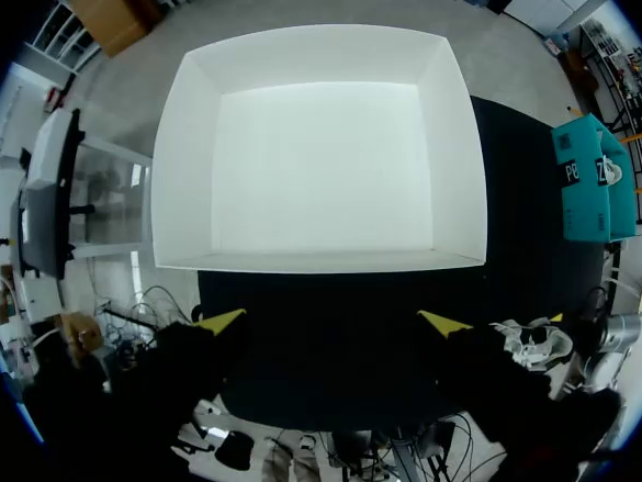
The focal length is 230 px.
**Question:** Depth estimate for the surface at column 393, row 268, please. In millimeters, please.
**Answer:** Maybe 217 millimeters.

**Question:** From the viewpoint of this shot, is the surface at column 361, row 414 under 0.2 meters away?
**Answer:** no

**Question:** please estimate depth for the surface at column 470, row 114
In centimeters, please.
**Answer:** Looks like 19.9 centimeters.

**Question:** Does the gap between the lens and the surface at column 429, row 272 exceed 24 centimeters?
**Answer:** yes

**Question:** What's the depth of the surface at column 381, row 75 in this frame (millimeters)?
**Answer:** Roughly 315 millimeters from the viewpoint.

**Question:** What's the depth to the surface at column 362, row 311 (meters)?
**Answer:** Depth: 0.356 meters.

